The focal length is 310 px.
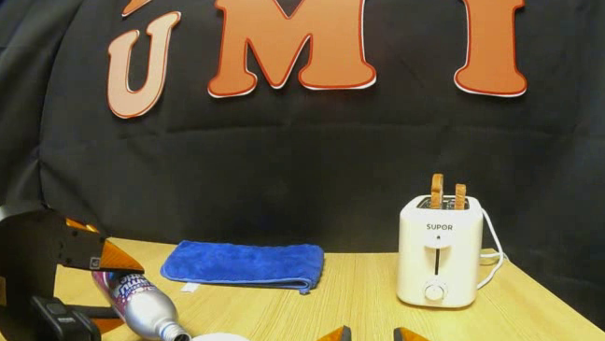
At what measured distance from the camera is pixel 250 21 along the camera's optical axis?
2.057 ft

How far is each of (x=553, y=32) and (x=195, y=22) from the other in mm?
864

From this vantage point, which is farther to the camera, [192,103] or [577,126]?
[192,103]

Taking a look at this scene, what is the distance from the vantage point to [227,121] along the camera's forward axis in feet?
2.25

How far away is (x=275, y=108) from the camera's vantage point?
2.137ft

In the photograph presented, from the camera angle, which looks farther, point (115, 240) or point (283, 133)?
point (115, 240)

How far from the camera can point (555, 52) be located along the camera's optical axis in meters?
0.42

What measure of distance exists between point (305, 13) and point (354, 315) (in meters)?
0.68

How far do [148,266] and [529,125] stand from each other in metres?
0.94

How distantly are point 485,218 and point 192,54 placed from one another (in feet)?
2.77

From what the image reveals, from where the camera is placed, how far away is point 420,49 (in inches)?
21.03

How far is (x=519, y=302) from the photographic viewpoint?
0.33m

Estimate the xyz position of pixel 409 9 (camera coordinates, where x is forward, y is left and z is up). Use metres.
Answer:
(0.520, -0.200, 0.397)

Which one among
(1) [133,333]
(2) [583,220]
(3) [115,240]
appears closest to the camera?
(1) [133,333]

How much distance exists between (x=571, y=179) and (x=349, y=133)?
523 mm

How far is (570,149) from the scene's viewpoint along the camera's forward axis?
45.6 centimetres

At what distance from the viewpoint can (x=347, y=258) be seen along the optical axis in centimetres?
65.8

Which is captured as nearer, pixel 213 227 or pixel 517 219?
pixel 517 219

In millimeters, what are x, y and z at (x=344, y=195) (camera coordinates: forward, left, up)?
(648, -91, -63)

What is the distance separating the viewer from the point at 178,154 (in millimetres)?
731

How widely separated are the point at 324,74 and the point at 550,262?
72.5 cm

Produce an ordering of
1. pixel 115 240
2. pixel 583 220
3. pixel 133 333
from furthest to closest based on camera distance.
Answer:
pixel 115 240, pixel 583 220, pixel 133 333

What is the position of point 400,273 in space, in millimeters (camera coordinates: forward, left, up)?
(414, -148, -180)
